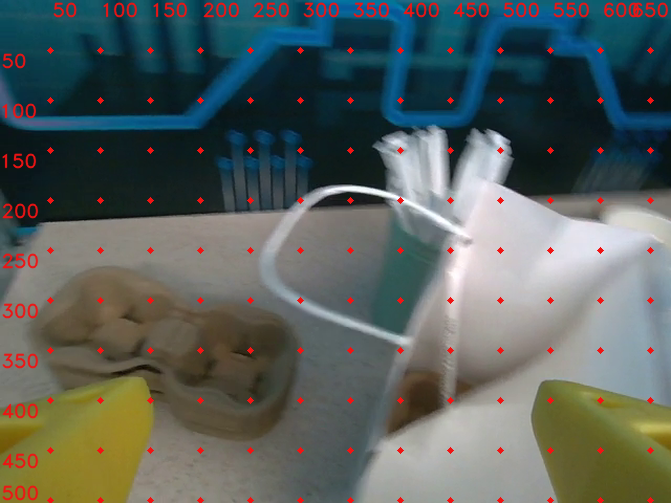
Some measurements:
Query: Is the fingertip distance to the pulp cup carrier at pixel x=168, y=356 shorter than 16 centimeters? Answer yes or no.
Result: no
